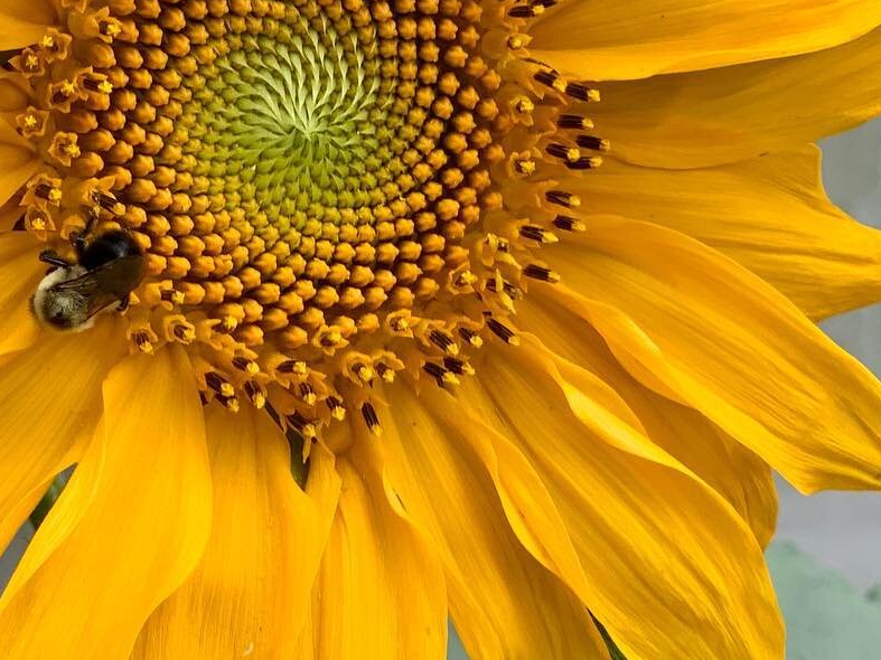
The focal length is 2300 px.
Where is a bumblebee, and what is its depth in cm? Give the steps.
Position in the image: (88, 279)
Edges: (37, 319), (137, 242)
Size in pixels = √((137 - 37)² + (319 - 242)²) = 126 px
Actual size ≈ 1.6 cm
Distance from the camera = focal length · actual size / size in pixels = 2300 · 1.6 / 126 = 29.2 cm
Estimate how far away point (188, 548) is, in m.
0.270
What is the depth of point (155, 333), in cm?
29.5
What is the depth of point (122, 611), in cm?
26.6
